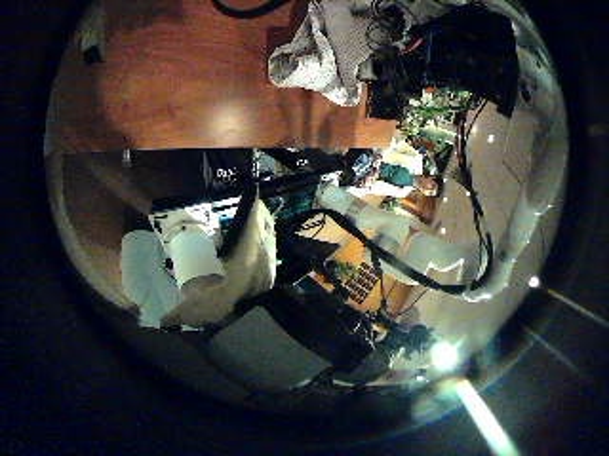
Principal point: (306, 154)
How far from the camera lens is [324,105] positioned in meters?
0.304

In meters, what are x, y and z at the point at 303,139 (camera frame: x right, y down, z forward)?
(-0.006, -0.029, 0.296)

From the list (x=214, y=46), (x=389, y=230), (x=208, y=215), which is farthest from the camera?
(x=389, y=230)

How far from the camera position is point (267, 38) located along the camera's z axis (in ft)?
0.555

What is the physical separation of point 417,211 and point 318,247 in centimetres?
675.6

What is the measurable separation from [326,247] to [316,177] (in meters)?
0.237

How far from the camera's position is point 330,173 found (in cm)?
51.8

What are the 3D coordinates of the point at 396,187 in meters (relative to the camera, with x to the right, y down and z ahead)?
(0.812, 0.301, 1.150)

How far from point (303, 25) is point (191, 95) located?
195 millimetres

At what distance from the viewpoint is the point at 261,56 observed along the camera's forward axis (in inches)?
6.91

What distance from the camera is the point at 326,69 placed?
0.178 m

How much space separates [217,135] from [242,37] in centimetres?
13.9

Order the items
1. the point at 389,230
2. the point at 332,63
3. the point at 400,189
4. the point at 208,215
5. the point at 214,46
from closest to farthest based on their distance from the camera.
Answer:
the point at 214,46 < the point at 332,63 < the point at 208,215 < the point at 389,230 < the point at 400,189

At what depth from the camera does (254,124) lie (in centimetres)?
21.0

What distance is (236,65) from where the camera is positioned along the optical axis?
0.159 metres

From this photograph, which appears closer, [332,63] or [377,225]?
[332,63]

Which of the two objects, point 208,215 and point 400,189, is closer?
point 208,215

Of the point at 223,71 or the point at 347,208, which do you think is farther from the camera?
the point at 347,208

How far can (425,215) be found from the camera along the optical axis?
179.85 inches

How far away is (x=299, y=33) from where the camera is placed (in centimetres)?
18.4

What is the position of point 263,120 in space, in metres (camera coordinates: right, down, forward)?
(-0.068, -0.052, 0.219)

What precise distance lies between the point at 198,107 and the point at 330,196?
0.456 m

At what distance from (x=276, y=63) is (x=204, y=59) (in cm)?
10.0
